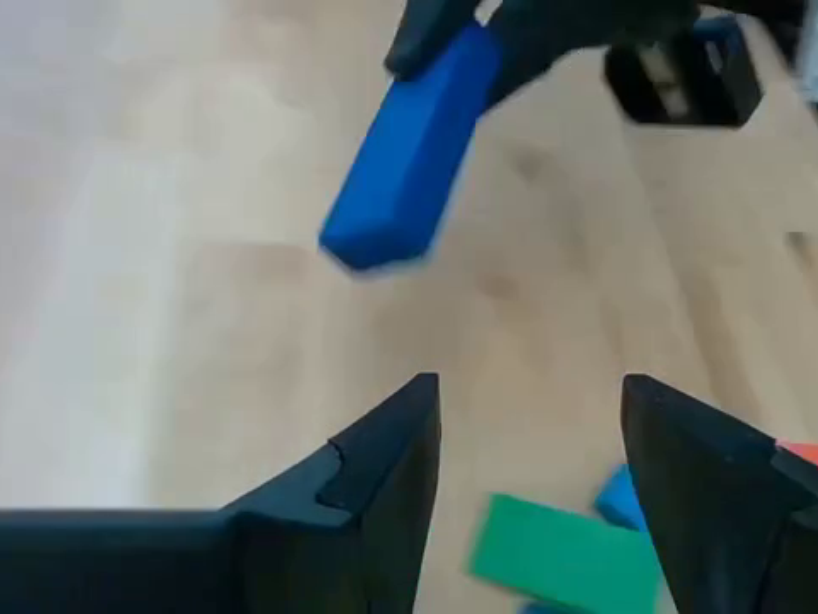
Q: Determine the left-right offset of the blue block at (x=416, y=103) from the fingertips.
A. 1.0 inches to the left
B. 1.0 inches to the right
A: A. 1.0 inches to the left
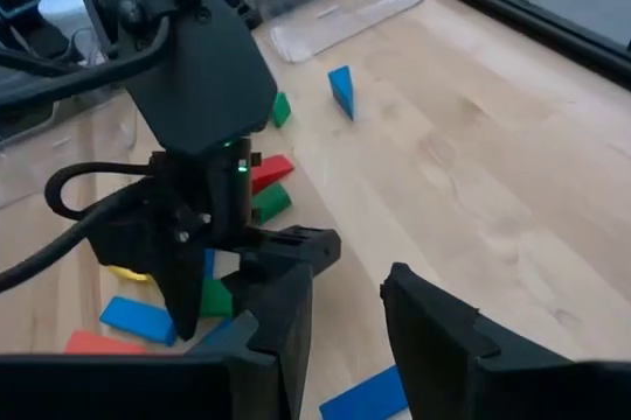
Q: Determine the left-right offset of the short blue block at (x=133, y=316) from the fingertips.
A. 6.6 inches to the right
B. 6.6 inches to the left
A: B. 6.6 inches to the left
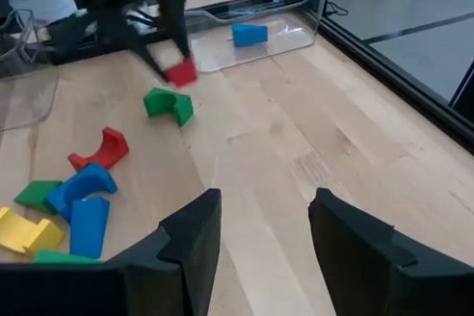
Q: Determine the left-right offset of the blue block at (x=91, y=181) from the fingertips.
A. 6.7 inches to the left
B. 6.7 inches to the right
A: A. 6.7 inches to the left
